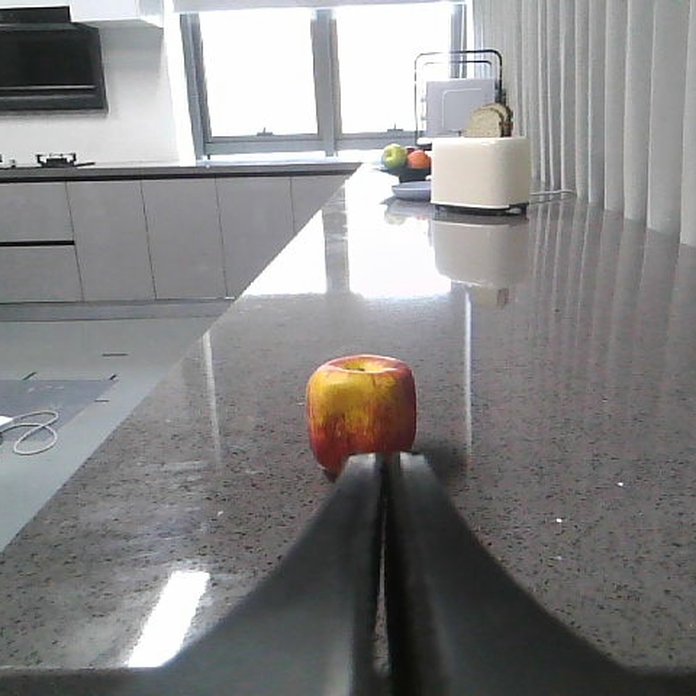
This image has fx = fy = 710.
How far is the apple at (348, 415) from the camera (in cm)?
42.7
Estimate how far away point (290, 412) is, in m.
0.53
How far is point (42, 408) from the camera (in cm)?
305.5
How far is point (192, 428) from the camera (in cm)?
50.8
